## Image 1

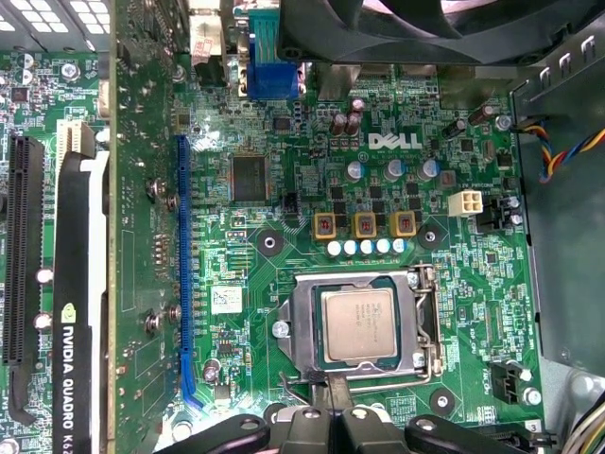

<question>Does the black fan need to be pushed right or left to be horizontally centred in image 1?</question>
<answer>left</answer>
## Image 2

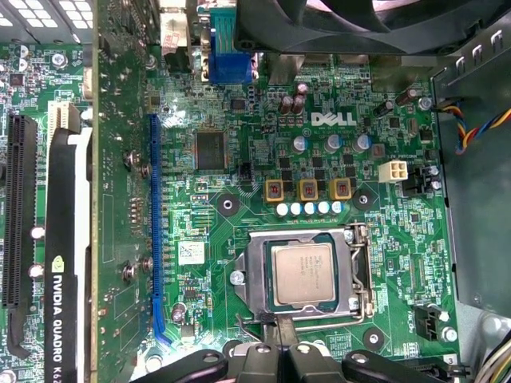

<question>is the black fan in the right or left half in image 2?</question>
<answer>right</answer>
